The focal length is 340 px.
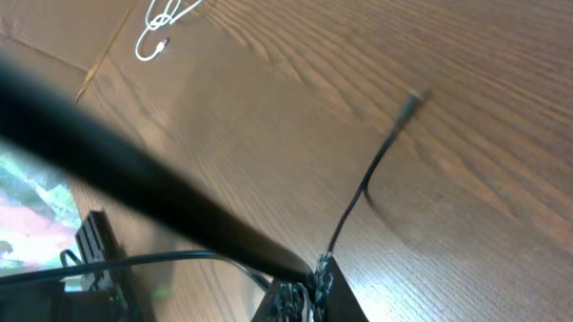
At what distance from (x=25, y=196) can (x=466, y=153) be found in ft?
3.419

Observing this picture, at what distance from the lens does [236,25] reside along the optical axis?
532 mm

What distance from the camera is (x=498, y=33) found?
29.3 cm

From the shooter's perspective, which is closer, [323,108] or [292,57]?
[323,108]

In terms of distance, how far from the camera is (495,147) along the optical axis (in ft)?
0.884

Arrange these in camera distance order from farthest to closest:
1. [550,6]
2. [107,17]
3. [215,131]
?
[107,17]
[215,131]
[550,6]

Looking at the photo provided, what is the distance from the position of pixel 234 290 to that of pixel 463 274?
24.7 cm

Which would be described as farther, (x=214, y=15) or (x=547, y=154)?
(x=214, y=15)

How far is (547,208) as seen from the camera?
0.238 m

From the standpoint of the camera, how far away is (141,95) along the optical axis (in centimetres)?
65.7

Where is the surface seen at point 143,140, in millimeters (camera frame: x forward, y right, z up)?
(606, -249, 36)

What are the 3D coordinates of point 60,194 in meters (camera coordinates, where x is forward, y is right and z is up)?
(0.954, -0.620, -0.092)

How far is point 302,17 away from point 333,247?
29.6cm

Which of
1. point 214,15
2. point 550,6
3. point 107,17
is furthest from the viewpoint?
point 107,17

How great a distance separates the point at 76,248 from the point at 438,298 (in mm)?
598

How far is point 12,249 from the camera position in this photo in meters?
0.960

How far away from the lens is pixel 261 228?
0.393 metres

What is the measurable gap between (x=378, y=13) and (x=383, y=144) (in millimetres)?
155

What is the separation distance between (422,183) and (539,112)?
0.342ft

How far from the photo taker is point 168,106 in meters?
0.588

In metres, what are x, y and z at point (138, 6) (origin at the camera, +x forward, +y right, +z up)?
(0.781, -0.331, 0.346)

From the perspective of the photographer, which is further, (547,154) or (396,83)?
(396,83)

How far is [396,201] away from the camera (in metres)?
0.307
